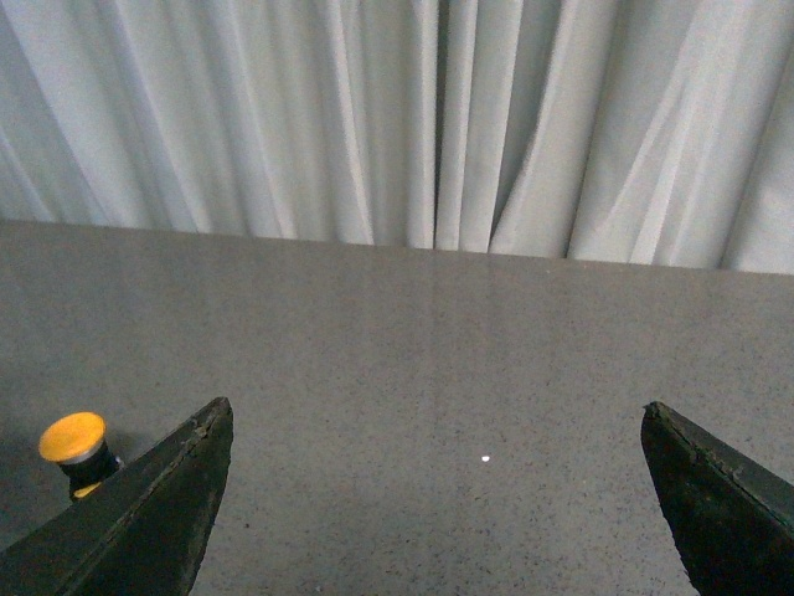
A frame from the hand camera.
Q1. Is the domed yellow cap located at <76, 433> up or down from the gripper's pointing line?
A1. down

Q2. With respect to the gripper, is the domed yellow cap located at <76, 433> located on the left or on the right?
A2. left

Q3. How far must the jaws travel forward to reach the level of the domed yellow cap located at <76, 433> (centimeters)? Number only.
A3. 15.3

